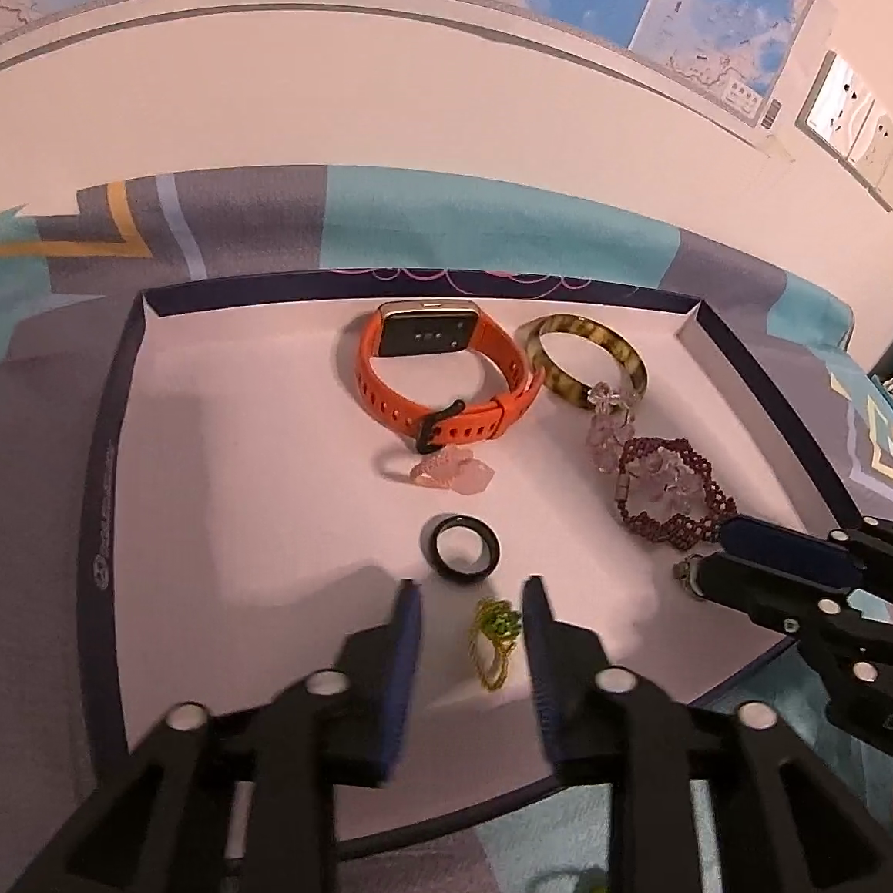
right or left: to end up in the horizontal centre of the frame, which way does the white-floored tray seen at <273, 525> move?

right

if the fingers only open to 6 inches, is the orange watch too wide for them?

no

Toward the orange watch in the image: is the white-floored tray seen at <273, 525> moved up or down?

up

